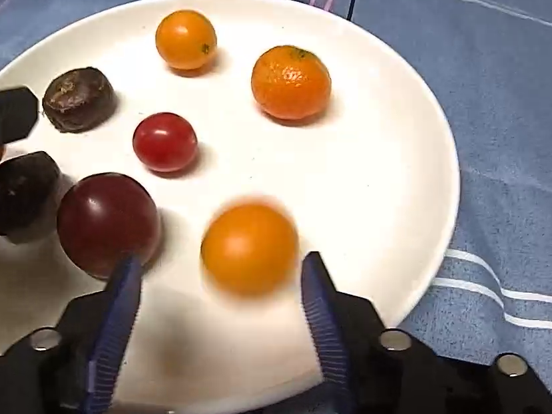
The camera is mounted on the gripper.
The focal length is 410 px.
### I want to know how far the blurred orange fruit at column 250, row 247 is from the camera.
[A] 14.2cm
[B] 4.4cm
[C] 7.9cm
[A] 14.2cm

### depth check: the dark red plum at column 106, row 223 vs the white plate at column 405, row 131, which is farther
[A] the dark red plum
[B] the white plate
[B] the white plate

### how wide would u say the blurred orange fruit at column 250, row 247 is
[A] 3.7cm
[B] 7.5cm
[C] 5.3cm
[A] 3.7cm

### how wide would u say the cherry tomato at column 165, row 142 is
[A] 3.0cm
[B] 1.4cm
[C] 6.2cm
[A] 3.0cm

